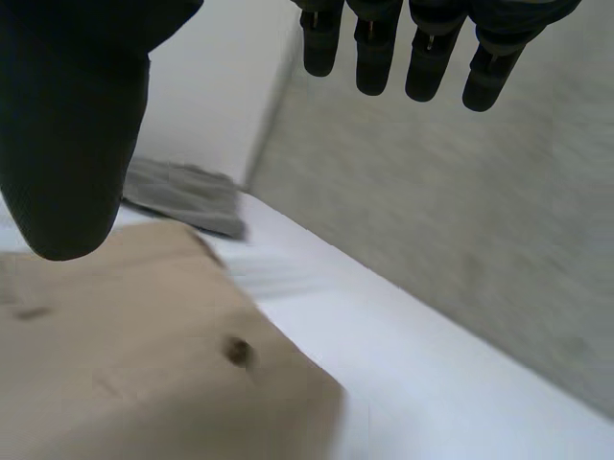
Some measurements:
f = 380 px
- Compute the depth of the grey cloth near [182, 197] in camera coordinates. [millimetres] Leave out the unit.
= 616
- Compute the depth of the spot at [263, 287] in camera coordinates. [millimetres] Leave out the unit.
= 504
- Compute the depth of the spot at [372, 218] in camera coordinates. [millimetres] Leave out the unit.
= 782
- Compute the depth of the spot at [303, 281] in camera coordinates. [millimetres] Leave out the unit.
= 573
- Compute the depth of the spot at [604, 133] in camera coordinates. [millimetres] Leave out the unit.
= 546
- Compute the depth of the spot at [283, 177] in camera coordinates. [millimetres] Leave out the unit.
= 944
